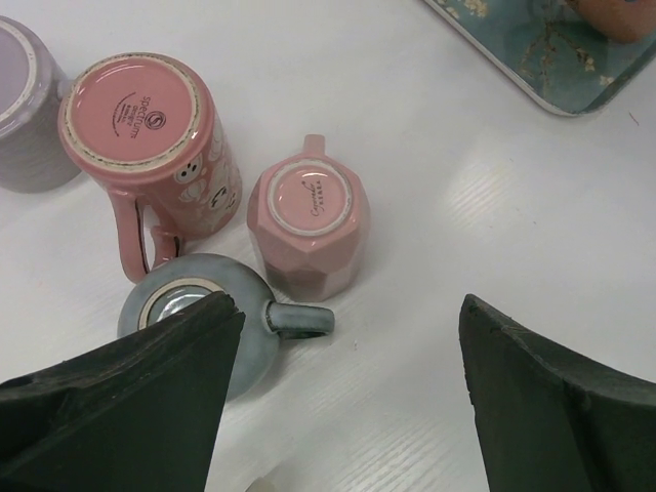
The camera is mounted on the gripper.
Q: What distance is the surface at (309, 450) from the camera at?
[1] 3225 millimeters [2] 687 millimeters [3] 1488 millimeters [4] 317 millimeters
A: [4]
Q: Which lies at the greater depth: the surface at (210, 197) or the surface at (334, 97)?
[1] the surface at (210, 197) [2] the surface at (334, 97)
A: [2]
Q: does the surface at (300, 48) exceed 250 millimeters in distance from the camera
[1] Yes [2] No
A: [1]
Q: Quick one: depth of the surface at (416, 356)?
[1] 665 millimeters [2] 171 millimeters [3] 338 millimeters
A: [3]
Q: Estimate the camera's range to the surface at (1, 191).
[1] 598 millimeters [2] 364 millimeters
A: [2]
